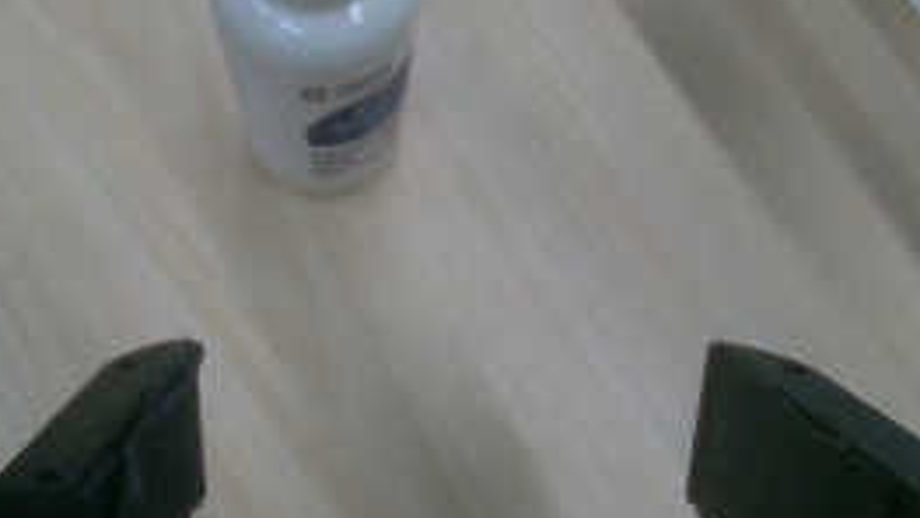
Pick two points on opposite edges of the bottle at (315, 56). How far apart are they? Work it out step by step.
Physical size ≈ 2.7 cm
Endpoints: (229, 56), (411, 56)
Size in the image = 411 - 229 = 182 px
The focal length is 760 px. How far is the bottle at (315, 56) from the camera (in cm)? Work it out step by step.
Distance from the camera = focal length · physical size / size in the image = 760 · 2.7 / 182 = 11.3 cm
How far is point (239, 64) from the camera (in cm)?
11.7
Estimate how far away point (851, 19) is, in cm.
16.6
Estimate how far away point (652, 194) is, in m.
0.16
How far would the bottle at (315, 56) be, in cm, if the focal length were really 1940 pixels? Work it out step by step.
Distance from the camera = focal length · physical size / size in the image = 1940 · 2.7 / 182 = 28.8 cm
